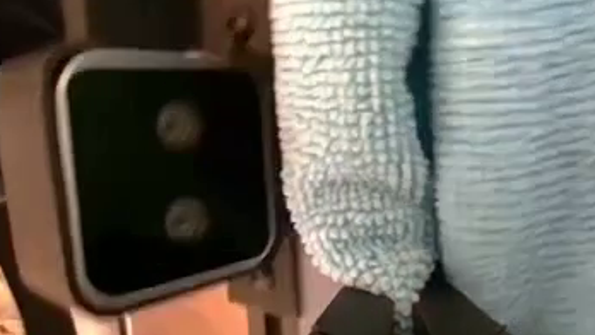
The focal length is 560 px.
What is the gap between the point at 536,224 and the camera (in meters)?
0.093

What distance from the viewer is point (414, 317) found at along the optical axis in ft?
0.262

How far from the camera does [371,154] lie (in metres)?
0.095

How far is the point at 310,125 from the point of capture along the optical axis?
3.83 inches

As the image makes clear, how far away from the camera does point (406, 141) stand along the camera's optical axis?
9.5 cm

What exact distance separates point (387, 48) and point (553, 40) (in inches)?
1.07

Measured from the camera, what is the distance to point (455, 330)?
0.072m

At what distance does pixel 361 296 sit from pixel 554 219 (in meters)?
0.037

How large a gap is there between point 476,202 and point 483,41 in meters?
0.027

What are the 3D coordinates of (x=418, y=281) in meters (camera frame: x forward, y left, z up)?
(0.090, -0.020, -0.019)

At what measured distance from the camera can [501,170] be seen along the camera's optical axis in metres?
0.093

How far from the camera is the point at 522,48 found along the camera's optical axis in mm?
91

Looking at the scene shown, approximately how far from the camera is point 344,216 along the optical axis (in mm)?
95

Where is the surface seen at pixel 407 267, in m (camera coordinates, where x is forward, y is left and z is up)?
(0.092, -0.019, -0.017)

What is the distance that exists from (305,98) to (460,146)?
0.093 ft

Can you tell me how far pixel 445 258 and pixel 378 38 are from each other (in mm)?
40

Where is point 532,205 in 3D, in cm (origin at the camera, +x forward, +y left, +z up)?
(9.2, -4.0, -0.7)
